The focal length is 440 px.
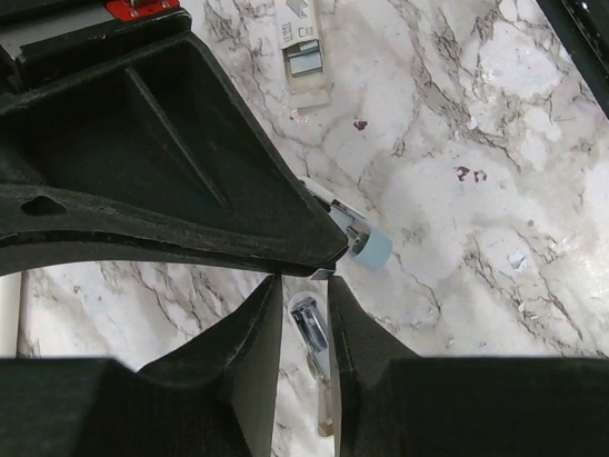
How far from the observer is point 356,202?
311mm

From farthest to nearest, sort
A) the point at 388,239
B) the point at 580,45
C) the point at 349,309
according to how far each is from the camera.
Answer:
1. the point at 580,45
2. the point at 388,239
3. the point at 349,309

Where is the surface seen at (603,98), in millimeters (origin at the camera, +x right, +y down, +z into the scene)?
(191, -83, 267)

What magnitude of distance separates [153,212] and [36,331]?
1.154ft

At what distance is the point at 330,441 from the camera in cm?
30.6

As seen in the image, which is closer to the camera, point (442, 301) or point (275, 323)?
point (275, 323)

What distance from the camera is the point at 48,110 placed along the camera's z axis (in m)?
0.11

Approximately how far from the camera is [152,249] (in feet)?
0.43

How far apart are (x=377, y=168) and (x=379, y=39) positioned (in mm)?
94

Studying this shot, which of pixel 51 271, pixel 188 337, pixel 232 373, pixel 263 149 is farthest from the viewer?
pixel 51 271

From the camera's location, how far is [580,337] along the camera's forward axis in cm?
26.2

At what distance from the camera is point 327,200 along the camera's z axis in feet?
0.99

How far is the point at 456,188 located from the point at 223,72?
0.665ft

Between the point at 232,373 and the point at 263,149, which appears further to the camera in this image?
the point at 263,149

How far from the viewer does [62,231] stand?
124mm

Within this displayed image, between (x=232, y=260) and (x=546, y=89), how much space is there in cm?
25.0

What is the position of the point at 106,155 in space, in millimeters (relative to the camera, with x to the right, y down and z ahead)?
(-56, -21, 125)

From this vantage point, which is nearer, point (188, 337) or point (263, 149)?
point (263, 149)

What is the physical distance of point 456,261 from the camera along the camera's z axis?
0.29 m

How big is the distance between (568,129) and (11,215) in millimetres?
297

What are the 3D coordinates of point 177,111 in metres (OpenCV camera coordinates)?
(-0.039, -0.036, 0.136)

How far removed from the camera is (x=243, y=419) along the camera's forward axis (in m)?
0.09

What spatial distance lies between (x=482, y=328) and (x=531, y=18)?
0.684ft
